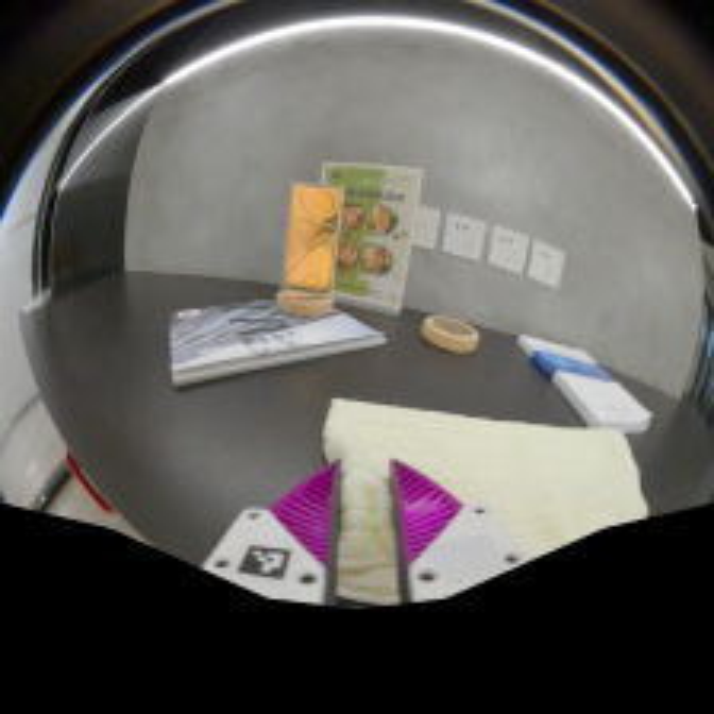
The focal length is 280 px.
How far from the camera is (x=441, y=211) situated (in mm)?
520

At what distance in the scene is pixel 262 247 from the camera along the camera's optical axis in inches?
25.40

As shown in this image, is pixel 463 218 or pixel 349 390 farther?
pixel 463 218

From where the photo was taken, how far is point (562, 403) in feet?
1.089

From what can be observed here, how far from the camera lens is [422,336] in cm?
48.8

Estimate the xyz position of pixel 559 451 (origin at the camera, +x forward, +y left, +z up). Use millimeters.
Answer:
(214, -205, -96)

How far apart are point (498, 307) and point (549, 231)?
0.751ft

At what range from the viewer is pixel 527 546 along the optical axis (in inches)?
4.82

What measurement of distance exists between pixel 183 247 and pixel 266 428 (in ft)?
2.544

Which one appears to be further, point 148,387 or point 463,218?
point 463,218

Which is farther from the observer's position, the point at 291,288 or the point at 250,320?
the point at 291,288

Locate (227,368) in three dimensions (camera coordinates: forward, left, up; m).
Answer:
(0.297, 0.149, -0.014)

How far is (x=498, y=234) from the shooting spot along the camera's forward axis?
50.3 cm

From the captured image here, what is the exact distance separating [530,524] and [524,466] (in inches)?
2.60

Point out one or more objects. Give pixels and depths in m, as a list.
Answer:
- card (377, 231): 0.522 m
- cream towel (511, 463): 0.202 m
- dark grey table (192, 415): 0.225 m
- orange package (317, 234): 0.420 m
- magazine (262, 333): 0.386 m

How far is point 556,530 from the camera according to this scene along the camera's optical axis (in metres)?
0.128

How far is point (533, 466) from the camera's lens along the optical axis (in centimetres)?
19.7

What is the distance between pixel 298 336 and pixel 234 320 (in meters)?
0.120
